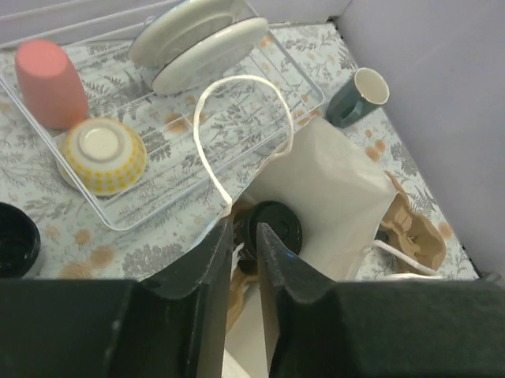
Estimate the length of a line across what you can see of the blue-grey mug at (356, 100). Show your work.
True span ≈ 7.5 cm
Opposite edges: (342, 86), (369, 113)
Apparent span = √((369 − 342)² + (113 − 86)²) = 38 px
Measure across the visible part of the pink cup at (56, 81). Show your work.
True span ≈ 7.1 cm
Opposite edges: (23, 95), (77, 73)
Apparent span = √((77 − 23)² + (95 − 73)²) = 58 px
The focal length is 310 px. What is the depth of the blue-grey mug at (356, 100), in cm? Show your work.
Depth = focal length × true span / apparent span = 310 × 7.5 / 38 = 61.2 cm
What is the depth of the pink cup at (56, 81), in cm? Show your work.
Depth = focal length × true span / apparent span = 310 × 7.1 / 58 = 37.9 cm
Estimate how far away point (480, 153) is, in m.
0.644
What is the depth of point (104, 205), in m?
0.448
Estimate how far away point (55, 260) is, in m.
0.407
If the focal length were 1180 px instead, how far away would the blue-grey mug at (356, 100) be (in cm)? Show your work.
Depth = focal length × true span / apparent span = 1180 × 7.5 / 38 = 232.9 cm
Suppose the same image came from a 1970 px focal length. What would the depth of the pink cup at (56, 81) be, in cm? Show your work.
Depth = focal length × true span / apparent span = 1970 × 7.1 / 58 = 241.2 cm
